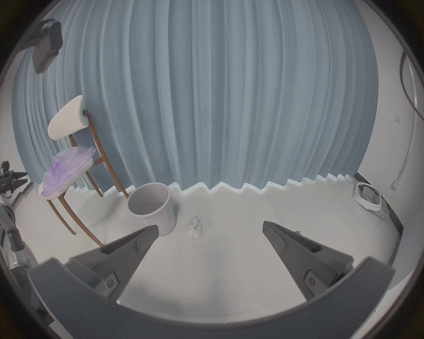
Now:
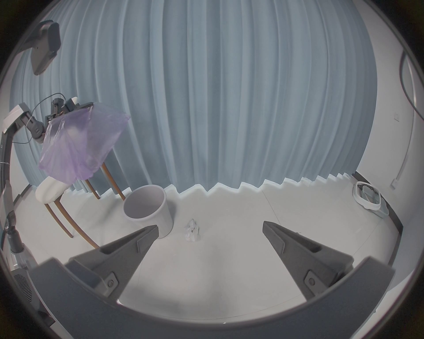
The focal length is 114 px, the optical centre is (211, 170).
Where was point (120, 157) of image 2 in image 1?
[125, 155]
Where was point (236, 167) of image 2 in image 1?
[239, 166]
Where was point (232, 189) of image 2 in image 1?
[235, 189]
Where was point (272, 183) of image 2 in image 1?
[275, 185]
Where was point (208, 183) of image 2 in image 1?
[211, 181]
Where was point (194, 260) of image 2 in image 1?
[196, 257]
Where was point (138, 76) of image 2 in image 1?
[144, 75]
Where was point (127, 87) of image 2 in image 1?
[133, 87]
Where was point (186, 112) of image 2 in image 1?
[191, 112]
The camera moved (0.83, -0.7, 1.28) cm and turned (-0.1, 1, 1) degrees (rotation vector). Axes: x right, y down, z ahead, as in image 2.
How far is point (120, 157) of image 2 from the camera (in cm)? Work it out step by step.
Same point in image 1: (125, 155)
Lens distortion: too large to triangulate
Depth: about 62.1 cm
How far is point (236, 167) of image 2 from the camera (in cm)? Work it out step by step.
Same point in image 1: (239, 166)
Lens distortion: small
Corrected for the turn = (239, 166) rotated by (0.1, -1, -1) degrees = (237, 165)
Shift in y = 165 - 167 = -2 px, too small to triangulate
Depth: about 74.1 cm
